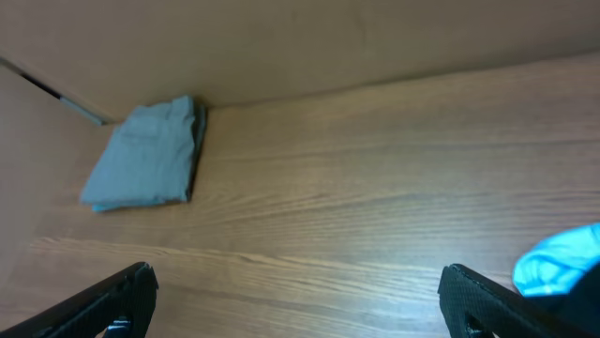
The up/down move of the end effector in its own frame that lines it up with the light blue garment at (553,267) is 20.1 centimetres down.
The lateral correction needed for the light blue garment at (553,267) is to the right.
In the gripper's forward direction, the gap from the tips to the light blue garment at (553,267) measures 22.5 centimetres.
